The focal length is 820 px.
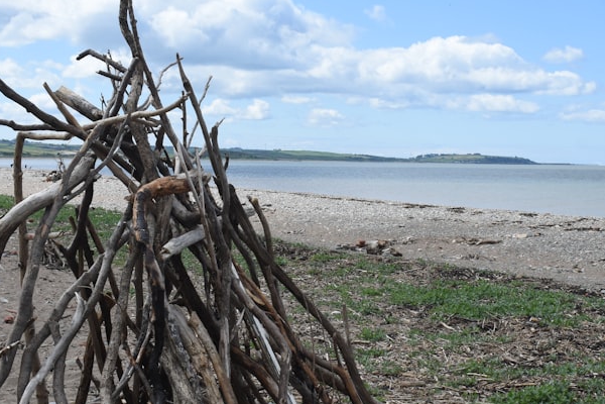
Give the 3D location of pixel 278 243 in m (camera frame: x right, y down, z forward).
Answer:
(-0.43, 0.77, 15.15)

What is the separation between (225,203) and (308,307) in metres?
0.74

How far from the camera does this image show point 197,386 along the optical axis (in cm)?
356

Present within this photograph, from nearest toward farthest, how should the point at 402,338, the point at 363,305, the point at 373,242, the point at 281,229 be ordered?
the point at 402,338 → the point at 363,305 → the point at 373,242 → the point at 281,229

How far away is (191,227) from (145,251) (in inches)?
15.9

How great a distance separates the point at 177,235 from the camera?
12.1ft

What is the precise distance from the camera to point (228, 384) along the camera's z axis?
3.35m

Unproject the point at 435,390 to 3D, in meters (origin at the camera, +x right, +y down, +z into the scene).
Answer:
(1.07, 1.53, 6.56)

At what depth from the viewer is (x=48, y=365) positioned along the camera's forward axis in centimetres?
329

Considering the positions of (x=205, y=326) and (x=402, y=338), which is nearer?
(x=205, y=326)

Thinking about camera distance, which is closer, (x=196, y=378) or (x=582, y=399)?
(x=196, y=378)

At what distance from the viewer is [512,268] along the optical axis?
52.6 feet

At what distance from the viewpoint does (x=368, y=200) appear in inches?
1571

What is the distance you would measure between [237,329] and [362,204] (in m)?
32.8

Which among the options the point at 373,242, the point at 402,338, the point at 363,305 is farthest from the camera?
the point at 373,242

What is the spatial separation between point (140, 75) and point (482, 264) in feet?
44.9

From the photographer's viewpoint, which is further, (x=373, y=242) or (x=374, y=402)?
(x=373, y=242)

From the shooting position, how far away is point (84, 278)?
3.51 meters

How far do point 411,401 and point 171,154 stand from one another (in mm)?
2932

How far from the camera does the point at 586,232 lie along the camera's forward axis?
22.8 meters

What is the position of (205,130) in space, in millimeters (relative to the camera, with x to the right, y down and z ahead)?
(-412, -304, 3557)

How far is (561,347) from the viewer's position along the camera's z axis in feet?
26.2

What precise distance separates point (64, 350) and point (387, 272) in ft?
31.0
